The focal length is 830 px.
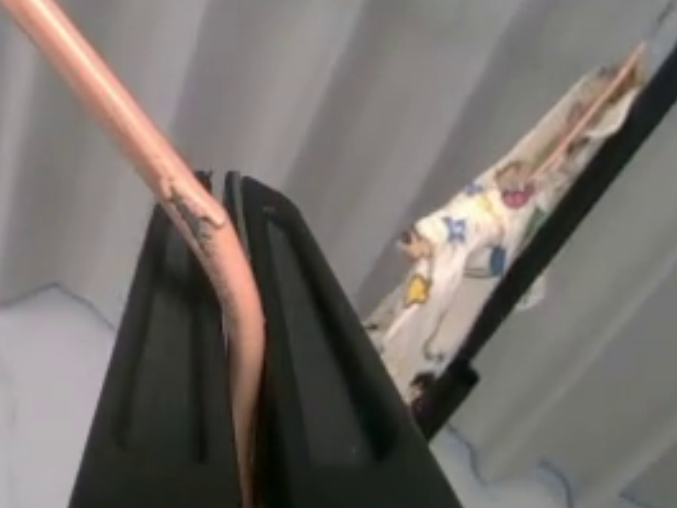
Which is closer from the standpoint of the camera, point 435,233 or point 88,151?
point 435,233

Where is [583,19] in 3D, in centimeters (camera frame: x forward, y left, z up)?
(110.5, -29.6, 29.4)

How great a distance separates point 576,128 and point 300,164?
69.4 centimetres

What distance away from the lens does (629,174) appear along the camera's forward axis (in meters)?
1.289

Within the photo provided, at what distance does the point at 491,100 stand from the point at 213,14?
39.5cm

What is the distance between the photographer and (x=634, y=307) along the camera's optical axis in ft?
4.630

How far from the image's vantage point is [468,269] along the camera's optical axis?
50.1cm

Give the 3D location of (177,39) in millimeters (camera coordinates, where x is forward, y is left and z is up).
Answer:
(1164, 231, 311)

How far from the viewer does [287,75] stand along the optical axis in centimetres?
119.6

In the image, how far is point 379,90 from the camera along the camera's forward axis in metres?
1.184

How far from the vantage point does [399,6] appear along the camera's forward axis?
3.610 ft

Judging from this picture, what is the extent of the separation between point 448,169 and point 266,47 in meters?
0.314

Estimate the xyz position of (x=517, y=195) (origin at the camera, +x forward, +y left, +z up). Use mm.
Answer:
(523, -102, 36)

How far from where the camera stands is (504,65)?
113.8cm

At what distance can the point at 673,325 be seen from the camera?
1442 millimetres

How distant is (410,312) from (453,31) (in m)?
0.720

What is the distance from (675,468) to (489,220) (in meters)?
1.345

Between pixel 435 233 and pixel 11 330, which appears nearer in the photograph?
pixel 435 233

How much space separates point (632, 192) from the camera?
130.7 centimetres

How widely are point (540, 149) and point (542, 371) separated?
100.1cm
